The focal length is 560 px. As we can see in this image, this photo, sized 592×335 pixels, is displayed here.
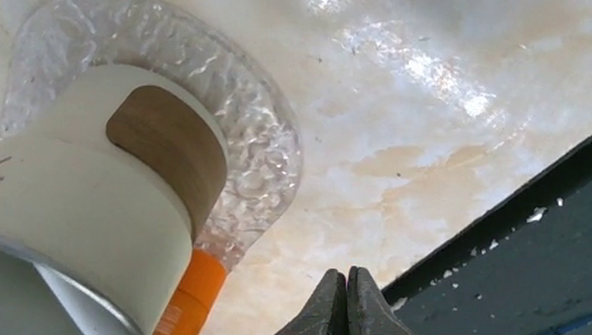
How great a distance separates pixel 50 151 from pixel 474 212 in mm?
146

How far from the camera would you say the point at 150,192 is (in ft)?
0.572

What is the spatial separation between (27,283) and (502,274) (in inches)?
7.22

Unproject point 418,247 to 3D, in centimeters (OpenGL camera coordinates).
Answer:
(5.3, -3.4, -23.3)

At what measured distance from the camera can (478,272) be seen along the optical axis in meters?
0.230

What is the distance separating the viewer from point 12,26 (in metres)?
0.215

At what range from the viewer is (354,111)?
0.193m

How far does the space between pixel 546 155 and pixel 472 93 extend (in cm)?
3.5

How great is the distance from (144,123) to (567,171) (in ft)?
0.469

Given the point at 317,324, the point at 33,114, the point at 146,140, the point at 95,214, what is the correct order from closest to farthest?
1. the point at 317,324
2. the point at 95,214
3. the point at 146,140
4. the point at 33,114

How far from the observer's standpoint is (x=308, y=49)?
0.594 ft

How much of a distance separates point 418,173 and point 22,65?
0.155 meters

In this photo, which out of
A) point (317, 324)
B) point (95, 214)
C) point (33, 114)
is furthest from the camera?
point (33, 114)

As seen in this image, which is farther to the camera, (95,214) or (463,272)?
(463,272)

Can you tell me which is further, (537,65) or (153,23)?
(153,23)

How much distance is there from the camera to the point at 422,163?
0.199 m

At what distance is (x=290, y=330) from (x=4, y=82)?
0.193 meters

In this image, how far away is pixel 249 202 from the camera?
240mm

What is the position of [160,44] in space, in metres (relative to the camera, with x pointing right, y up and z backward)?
(-0.045, 0.041, -0.196)

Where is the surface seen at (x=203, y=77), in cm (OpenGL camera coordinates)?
(-3.1, 3.1, -20.0)

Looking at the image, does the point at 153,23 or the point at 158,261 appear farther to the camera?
the point at 153,23

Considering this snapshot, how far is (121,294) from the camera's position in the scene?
6.03 inches

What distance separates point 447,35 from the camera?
162 mm
